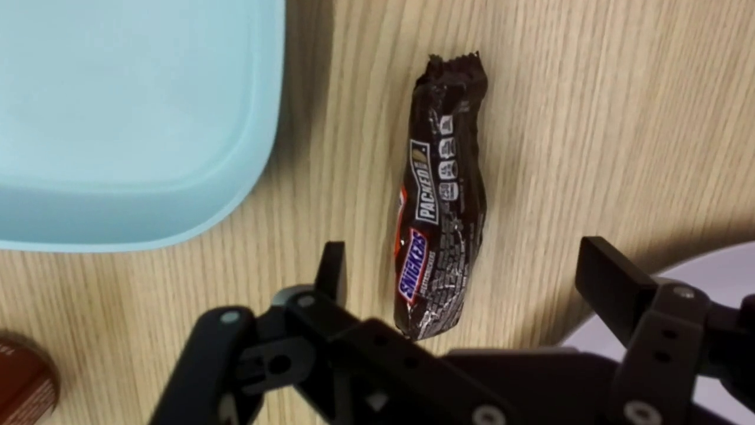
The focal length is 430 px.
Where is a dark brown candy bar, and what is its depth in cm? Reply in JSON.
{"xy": [441, 198], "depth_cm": 17.0}
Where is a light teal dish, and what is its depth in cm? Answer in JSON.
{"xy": [140, 78], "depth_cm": 17.7}
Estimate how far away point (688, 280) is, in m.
0.208
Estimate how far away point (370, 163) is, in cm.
19.3
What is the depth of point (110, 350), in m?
0.217
